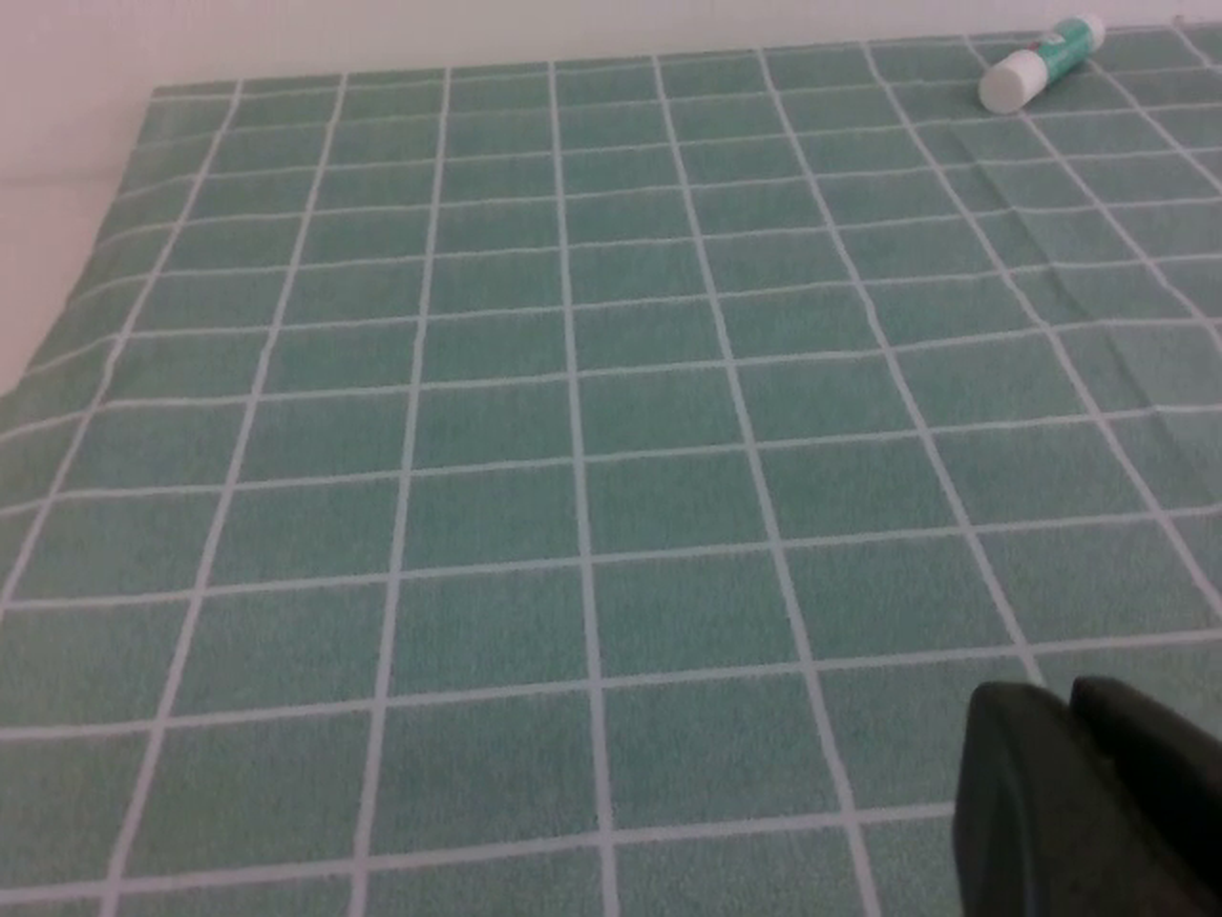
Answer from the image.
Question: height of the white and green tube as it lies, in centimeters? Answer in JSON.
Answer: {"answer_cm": 2.0}

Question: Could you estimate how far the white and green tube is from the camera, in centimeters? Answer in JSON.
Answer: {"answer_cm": 47.5}

